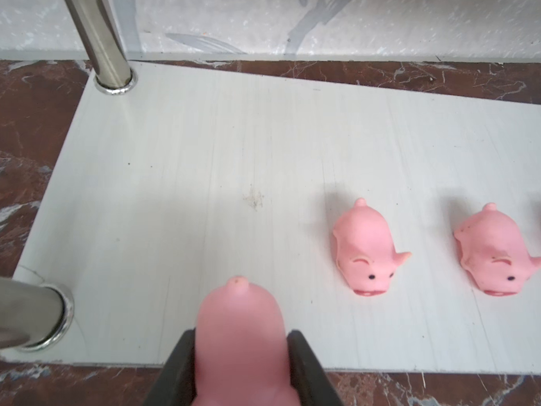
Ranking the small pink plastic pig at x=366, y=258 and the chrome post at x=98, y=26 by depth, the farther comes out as the chrome post.
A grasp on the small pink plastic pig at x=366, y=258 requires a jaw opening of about three centimetres.
